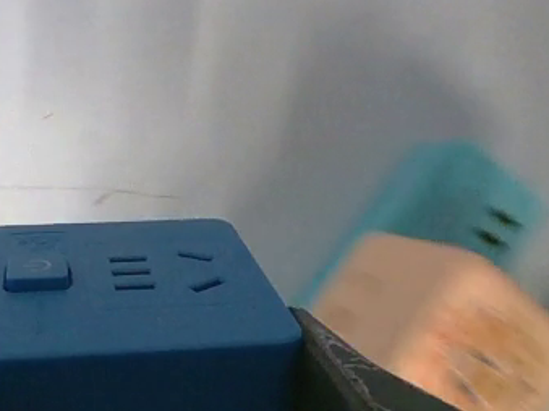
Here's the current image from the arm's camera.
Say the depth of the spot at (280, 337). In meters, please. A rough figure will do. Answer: About 0.12 meters from the camera.
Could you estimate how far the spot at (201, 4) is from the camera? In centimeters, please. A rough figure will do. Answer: Around 27 centimeters.
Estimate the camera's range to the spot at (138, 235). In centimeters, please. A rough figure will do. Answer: Roughly 15 centimeters.
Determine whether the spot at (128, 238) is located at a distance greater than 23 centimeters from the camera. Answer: no
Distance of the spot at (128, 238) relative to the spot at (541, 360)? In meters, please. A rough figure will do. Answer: Looks like 0.13 meters.
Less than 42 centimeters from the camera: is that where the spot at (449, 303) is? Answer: yes
